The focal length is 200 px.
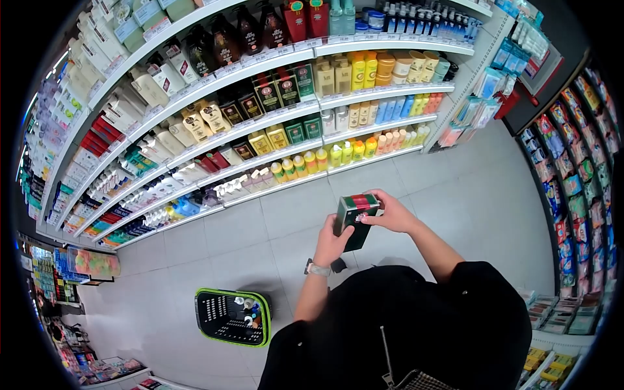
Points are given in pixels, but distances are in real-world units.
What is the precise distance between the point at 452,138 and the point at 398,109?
0.592 metres

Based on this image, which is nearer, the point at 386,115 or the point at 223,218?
the point at 386,115

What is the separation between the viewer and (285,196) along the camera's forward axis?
61.39 inches

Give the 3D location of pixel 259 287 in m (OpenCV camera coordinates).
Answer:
(-0.463, 0.659, 1.334)

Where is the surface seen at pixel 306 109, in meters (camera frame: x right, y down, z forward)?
(-0.069, -0.421, 0.874)

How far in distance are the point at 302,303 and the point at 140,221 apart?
5.701 feet

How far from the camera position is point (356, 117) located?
3.489 ft

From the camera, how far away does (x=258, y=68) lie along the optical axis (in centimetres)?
58.7

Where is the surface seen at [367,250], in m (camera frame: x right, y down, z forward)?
(0.339, 0.380, 1.421)

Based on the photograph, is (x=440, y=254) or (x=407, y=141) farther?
(x=407, y=141)

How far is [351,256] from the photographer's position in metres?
1.370

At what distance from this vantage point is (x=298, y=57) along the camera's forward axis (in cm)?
58.1

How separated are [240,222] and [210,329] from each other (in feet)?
2.877

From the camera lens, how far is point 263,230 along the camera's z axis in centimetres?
151.4

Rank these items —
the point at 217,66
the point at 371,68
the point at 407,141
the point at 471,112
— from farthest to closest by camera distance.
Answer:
1. the point at 407,141
2. the point at 471,112
3. the point at 371,68
4. the point at 217,66

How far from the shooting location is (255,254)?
4.807ft

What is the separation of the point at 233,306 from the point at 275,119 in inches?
51.05

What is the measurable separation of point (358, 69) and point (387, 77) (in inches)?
7.67

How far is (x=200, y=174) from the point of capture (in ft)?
3.448

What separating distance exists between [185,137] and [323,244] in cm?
81.3

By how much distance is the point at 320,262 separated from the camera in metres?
0.482

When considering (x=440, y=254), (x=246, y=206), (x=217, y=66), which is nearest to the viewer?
(x=440, y=254)

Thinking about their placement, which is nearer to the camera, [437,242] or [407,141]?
[437,242]
